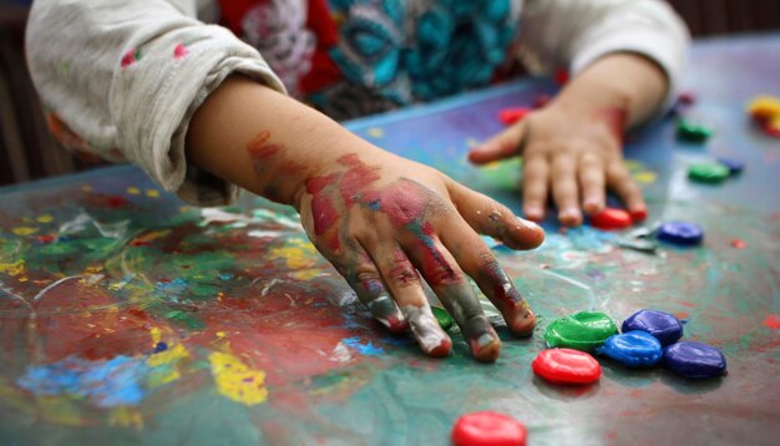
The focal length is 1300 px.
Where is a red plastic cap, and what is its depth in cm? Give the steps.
Pixel: (566, 366)
Edge pixels: (531, 363), (601, 370)
Apparent span = √((601 − 531)² + (370 − 363)²) = 70 px
Real span ≈ 3.0 cm
Depth = focal length × real span ÷ apparent span = 1300 × 3.0 ÷ 70 = 55.7 cm
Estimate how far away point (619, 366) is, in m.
0.574
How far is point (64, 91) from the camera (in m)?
0.725
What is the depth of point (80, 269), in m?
0.625
